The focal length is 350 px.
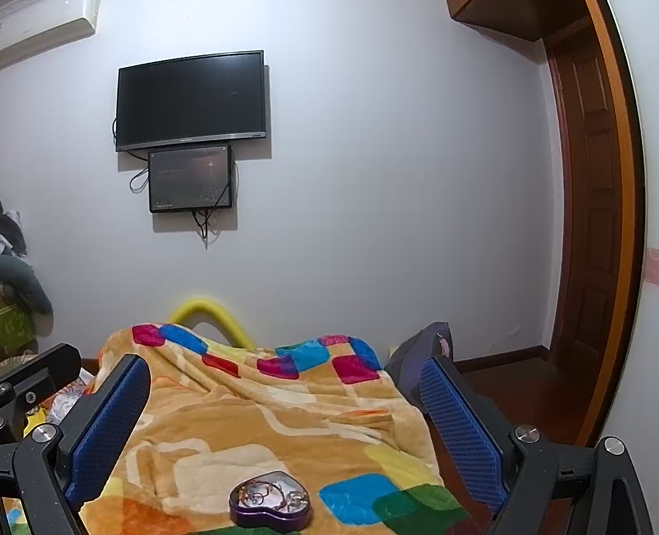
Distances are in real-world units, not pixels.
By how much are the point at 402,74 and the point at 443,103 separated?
0.872 ft

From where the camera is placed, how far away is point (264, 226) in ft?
5.303

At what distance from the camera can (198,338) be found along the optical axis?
1007mm

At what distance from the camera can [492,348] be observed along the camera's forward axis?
195.6 cm

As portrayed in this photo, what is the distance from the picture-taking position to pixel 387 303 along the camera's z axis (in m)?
1.777

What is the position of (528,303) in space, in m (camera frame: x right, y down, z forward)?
(1.259, 0.219, 1.948)

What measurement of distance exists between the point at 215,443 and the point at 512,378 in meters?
1.882

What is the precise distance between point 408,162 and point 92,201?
62.96 inches

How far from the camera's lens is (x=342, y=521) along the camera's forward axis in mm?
360

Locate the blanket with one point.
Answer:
(293, 401)

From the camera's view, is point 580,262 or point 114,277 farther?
point 580,262

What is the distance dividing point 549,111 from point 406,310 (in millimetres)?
1555

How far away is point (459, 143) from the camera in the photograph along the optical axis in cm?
169.9

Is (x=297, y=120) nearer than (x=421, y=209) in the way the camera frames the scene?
Yes

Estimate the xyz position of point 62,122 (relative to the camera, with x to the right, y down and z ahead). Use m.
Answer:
(-1.380, -0.781, 1.344)

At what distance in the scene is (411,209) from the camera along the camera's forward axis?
1713mm

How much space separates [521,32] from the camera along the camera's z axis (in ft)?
5.178

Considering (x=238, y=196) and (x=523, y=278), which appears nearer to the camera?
(x=238, y=196)
